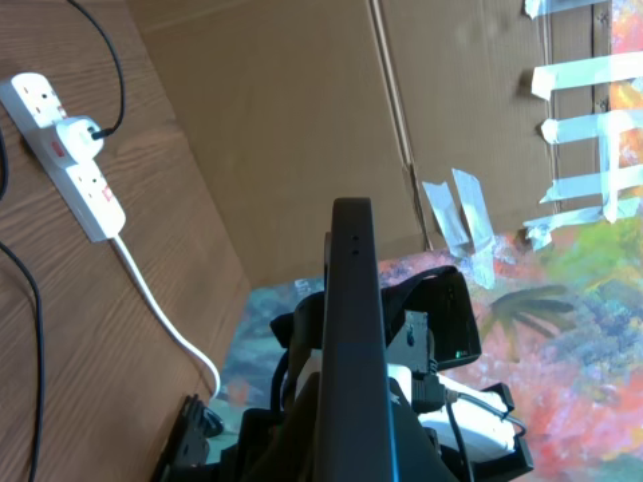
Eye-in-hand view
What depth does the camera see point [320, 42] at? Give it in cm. 83.0
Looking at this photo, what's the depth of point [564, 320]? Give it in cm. 109.1
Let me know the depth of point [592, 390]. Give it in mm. 1197
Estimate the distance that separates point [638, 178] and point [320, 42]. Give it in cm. 74.7
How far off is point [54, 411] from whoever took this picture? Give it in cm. 47.0
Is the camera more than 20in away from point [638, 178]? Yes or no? Yes
